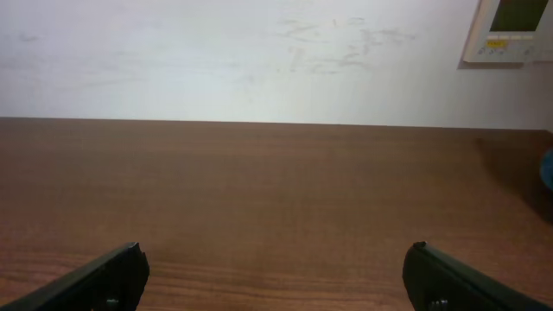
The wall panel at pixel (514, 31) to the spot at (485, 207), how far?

34.5 centimeters

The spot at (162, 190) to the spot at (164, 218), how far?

6.5 centimeters

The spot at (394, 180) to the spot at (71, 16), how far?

67.0 centimeters

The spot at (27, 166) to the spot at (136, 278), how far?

52.4 centimeters

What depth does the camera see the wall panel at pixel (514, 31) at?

49.4 centimeters

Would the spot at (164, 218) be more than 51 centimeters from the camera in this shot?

no

